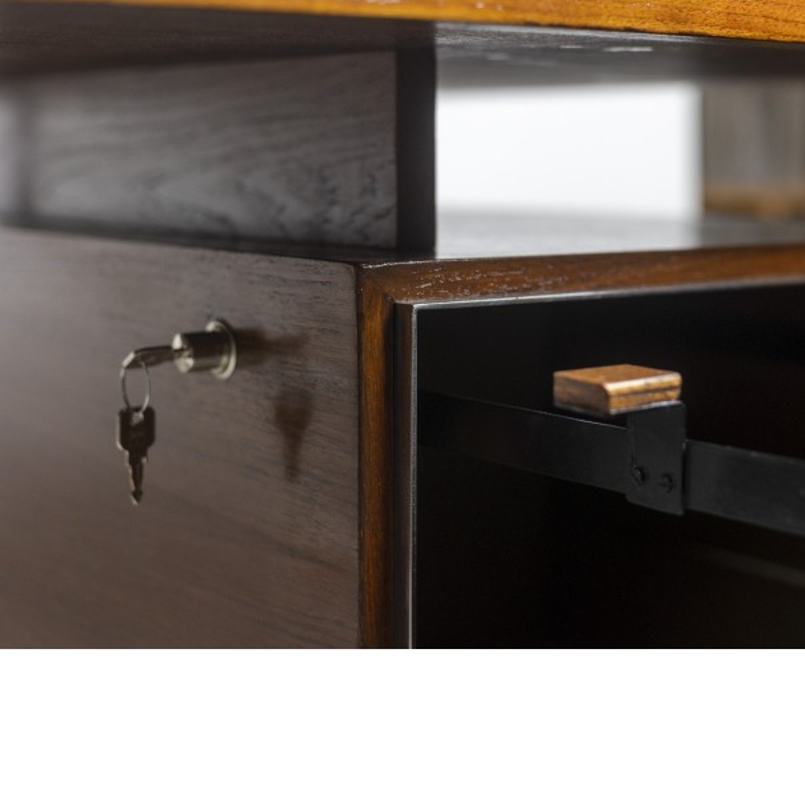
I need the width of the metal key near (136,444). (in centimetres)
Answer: 1.5 centimetres
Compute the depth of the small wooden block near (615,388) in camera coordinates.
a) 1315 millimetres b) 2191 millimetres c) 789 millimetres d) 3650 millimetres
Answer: c
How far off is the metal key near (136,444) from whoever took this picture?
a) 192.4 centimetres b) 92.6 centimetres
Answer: b
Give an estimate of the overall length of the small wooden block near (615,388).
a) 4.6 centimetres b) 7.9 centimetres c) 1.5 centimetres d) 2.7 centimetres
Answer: a
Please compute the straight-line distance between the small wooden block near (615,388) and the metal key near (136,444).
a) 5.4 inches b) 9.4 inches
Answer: b
